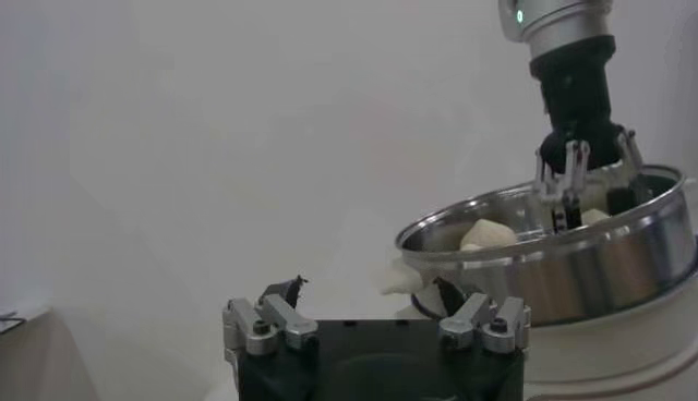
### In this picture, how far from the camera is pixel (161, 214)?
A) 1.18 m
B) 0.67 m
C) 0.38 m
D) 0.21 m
B

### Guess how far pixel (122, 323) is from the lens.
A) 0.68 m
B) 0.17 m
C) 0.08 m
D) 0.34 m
A

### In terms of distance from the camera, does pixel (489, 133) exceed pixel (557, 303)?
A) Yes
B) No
A

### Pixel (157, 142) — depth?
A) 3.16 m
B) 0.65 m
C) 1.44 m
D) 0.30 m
B

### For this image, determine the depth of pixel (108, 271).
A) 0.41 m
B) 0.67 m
B

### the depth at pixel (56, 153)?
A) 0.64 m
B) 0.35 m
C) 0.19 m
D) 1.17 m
A

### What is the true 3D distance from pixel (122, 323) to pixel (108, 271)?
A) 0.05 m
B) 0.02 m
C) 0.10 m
C

